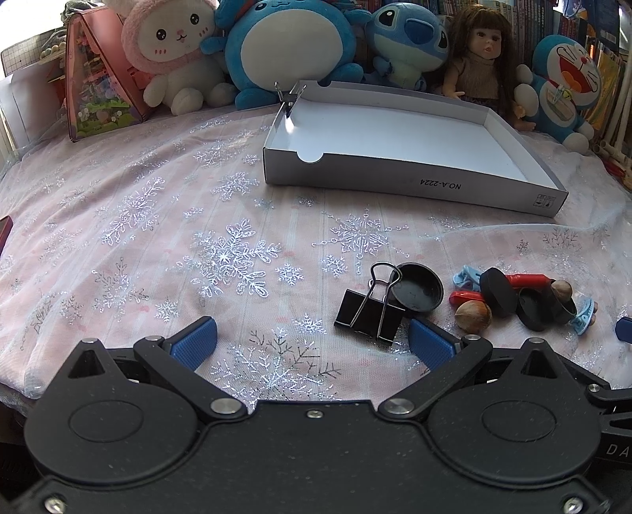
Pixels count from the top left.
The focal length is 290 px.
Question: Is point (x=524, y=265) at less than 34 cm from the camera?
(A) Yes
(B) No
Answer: A

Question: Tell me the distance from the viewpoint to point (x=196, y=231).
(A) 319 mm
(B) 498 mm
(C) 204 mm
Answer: C

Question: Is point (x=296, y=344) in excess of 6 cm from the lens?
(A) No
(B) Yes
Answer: B

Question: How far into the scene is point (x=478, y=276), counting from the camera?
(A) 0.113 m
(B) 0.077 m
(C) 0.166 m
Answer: C

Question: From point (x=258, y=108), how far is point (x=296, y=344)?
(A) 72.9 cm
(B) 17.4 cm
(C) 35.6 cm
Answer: C

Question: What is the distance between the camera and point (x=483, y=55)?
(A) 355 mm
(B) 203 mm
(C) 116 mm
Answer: A

